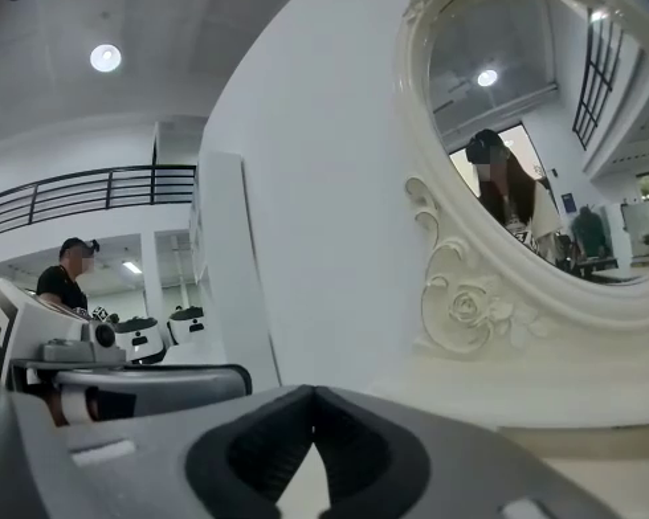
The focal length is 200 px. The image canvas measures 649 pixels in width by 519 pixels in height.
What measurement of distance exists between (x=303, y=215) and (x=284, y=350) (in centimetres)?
61.1

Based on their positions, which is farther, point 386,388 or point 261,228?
point 261,228

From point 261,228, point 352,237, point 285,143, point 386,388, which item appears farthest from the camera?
point 261,228

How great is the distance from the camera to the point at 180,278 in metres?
4.15

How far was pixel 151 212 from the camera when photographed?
2.50m

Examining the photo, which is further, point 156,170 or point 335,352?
point 156,170

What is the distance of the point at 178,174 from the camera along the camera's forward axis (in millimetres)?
3004

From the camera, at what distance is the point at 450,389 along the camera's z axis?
0.21m

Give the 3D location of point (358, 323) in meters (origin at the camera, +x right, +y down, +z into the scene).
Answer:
(0.091, 0.169, 0.508)

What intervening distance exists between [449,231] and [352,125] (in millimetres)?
380

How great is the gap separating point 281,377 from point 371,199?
3.049 feet

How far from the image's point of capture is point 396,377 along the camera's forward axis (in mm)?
280

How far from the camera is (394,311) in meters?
0.42

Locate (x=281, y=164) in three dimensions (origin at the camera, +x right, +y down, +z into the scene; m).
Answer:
(-0.172, -0.391, 0.783)

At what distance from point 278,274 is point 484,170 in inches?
30.14

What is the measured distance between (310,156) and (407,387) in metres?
0.67

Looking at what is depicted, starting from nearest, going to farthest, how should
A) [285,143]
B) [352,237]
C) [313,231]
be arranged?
[352,237] < [313,231] < [285,143]

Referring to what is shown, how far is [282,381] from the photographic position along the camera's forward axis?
34.92 inches

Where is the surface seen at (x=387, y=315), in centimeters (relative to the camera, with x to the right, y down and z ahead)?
(14.6, 12.7, 43.7)

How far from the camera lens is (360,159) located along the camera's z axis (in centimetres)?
47.7

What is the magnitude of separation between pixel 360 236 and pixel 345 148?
243mm

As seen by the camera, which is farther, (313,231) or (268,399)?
(313,231)

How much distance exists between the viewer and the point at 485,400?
0.532ft
